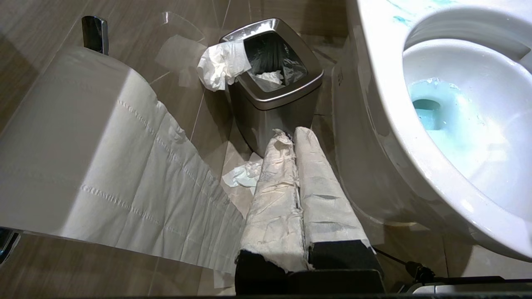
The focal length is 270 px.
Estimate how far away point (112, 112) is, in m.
0.152
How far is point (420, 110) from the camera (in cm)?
61.0
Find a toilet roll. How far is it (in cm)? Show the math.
Pixel: (109, 184)
Edges: (108, 245), (143, 78)
Apparent size = √((143 − 108)² + (245 − 78)²) = 171 px
Actual size ≈ 10.5 cm
Depth = focal length × actual size / apparent size = 270 × 10.5 / 171 = 16.6 cm
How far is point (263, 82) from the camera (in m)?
0.604
